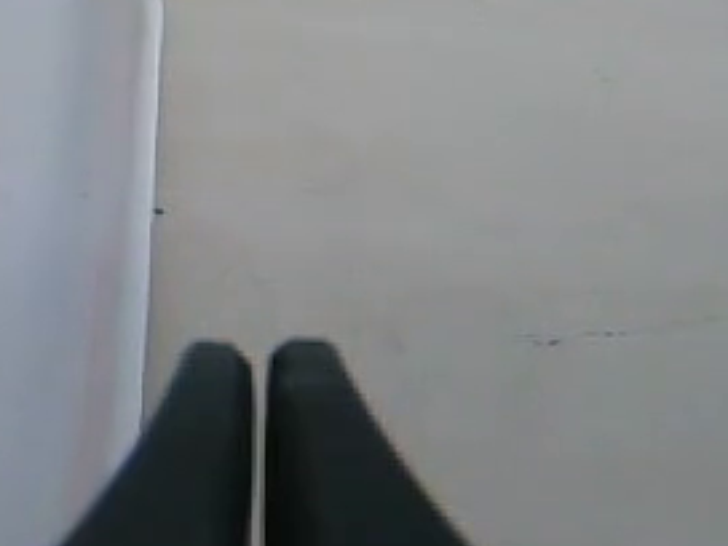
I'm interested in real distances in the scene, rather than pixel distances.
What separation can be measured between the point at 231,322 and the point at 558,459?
89 mm

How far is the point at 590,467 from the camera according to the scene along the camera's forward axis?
0.324 metres

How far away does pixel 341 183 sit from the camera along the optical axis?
390 millimetres

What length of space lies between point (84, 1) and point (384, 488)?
0.386 meters

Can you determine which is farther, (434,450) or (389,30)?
(389,30)

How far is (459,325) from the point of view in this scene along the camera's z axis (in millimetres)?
353

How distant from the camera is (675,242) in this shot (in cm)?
37.7

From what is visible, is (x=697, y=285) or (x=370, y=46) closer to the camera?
(x=697, y=285)

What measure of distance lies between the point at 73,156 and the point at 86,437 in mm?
104

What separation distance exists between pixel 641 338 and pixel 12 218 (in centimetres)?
17.6

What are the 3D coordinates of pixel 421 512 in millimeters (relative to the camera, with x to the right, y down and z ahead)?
(4, 16, 91)

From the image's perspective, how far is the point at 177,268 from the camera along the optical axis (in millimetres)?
364

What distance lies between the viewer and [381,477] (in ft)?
0.311

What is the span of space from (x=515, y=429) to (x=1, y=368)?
0.129 m

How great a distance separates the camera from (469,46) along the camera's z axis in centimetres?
44.1

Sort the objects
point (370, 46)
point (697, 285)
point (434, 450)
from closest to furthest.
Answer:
point (434, 450) → point (697, 285) → point (370, 46)

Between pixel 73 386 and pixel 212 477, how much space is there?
0.249m

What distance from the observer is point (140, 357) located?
0.337 metres

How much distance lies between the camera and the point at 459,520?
1.024ft

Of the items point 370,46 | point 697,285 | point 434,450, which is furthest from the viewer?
point 370,46

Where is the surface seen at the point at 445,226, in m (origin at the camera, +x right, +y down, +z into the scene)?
(0.023, -0.013, 0.379)

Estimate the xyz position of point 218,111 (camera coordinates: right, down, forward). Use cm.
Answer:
(-4.6, -5.1, 41.2)
